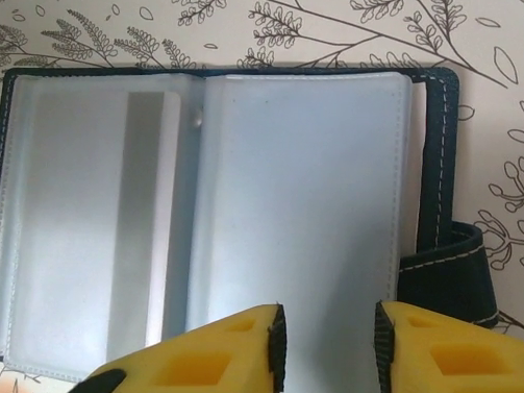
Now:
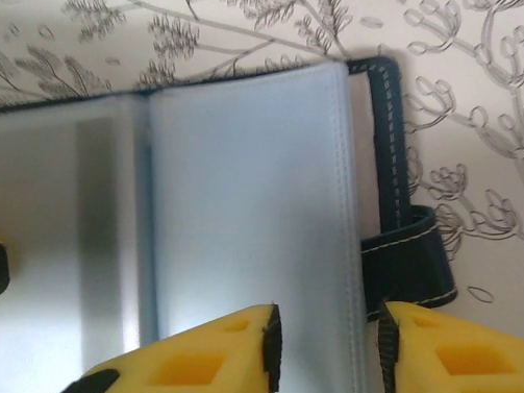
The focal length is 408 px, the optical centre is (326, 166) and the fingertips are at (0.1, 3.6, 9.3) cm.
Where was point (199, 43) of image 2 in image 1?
[301, 33]
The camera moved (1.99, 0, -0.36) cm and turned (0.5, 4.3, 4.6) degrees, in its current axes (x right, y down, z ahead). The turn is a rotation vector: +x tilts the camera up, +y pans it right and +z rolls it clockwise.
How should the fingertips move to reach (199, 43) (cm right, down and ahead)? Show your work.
Match in image 1: (301, 33)
Lens distortion: small
With the camera's turn undone = (301, 33) rotated by (-0.5, -4.3, -4.6) degrees = (260, 40)
Disparity in x = 260 - 199 = 61 px
Pixels from centre = 260 - 326 = -66 px
Depth = (focal length * move right - pixels from centre * move ahead) / disparity = (408 * 1.99 - (-66) * (-0.36)) / 61 = (811.92 - 23.76) / 61 = 788.16 / 61 = 12.9 cm
Right of the camera = (x - centre x) * depth / focal length = (199 - 326) * 12.9 / 408 = -4.0 cm
Down from the camera = (y - centre y) * depth / focal length = (43 - 166) * 12.9 / 408 = -3.9 cm
From the fingertips = (right, down, depth) - fingertips = (-4.0, -3.9, 12.9) - (0.1, 3.6, 9.3) = (-4.1, -7.5, 3.6) cm
Is that point where the fingertips would close? no
